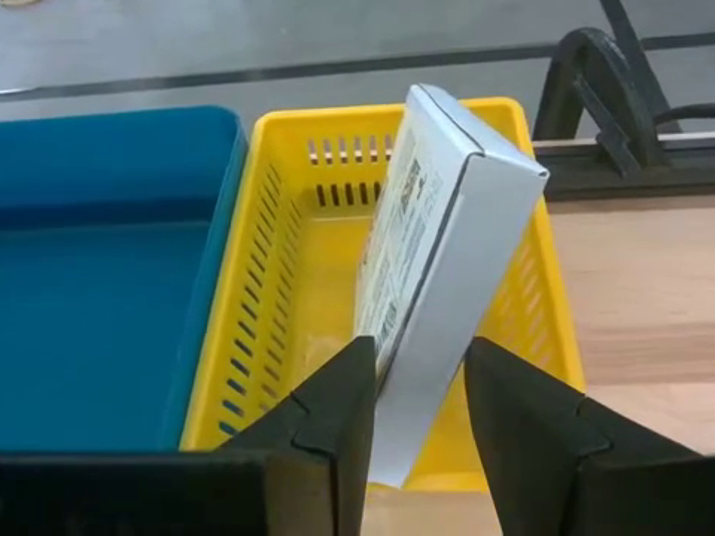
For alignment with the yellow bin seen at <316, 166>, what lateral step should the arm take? That's 0.037 m to the left.
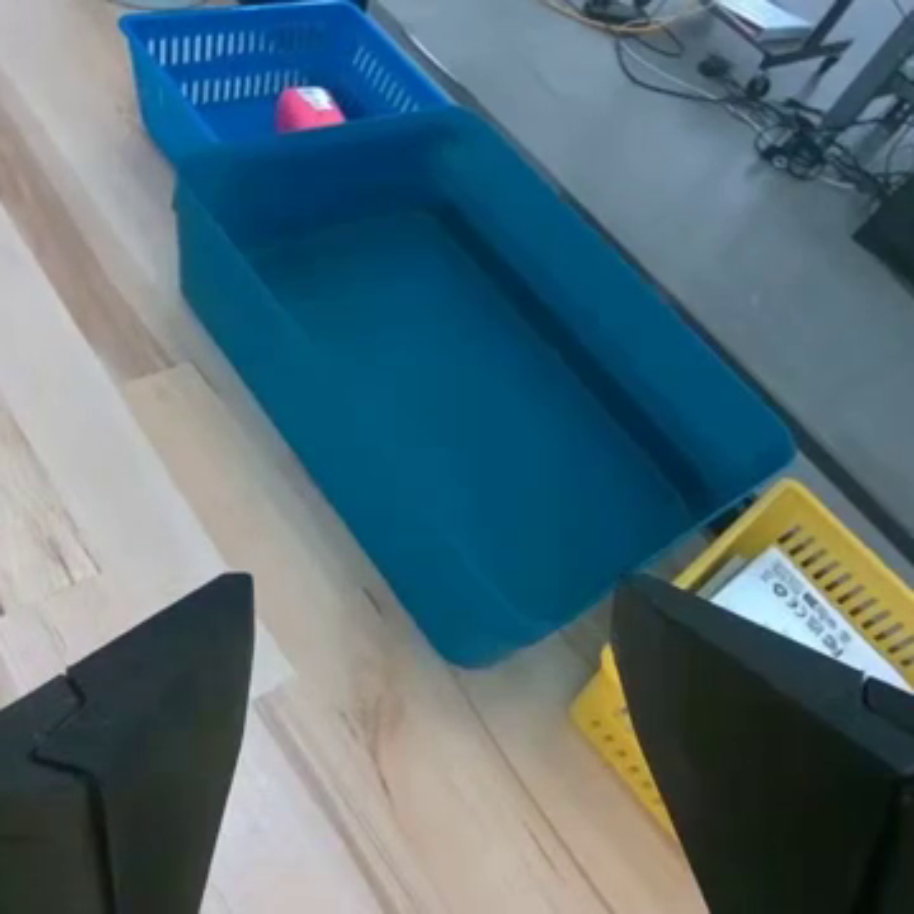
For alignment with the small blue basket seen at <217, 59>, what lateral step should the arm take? That's 0.091 m to the left.
